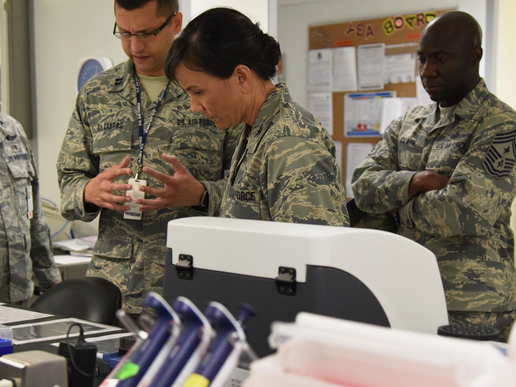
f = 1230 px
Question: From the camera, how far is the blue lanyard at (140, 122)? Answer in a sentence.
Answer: It's about 311 cm away.

